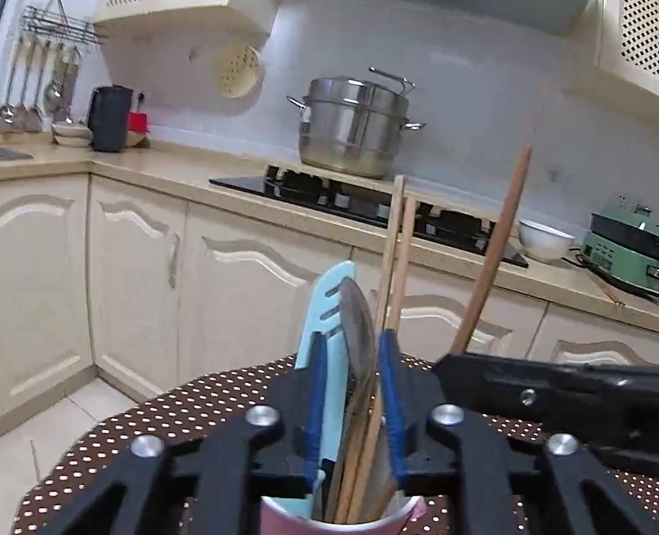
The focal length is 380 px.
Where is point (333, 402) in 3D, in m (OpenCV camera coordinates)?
(0.001, 0.062, 0.165)

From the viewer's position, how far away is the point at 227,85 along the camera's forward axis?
4.221 ft

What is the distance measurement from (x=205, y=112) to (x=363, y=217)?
3.109ft

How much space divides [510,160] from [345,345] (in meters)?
1.124

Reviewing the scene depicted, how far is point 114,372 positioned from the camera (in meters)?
1.078

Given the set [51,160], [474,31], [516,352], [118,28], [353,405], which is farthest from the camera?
[118,28]

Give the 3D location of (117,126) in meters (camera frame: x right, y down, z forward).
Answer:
(-0.731, -0.466, 1.073)

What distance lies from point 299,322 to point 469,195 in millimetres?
707

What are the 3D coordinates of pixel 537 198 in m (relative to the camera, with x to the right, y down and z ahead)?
(0.665, -0.216, 1.067)

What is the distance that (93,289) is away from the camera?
3.327 ft

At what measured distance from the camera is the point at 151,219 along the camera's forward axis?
0.870 meters

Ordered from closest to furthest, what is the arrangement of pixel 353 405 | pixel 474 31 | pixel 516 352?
pixel 353 405 → pixel 516 352 → pixel 474 31

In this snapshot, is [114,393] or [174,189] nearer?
[174,189]

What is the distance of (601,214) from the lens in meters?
0.842

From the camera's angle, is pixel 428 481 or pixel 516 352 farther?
pixel 516 352

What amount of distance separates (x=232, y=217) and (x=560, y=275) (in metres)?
0.728

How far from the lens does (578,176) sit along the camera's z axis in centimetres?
99.9

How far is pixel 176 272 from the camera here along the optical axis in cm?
88.0

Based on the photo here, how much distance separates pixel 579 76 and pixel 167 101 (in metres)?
1.532

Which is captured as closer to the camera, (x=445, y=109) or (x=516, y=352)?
(x=516, y=352)

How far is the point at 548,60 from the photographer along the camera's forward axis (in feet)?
3.064

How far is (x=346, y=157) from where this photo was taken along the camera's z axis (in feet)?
2.963

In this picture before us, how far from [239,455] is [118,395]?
1304mm
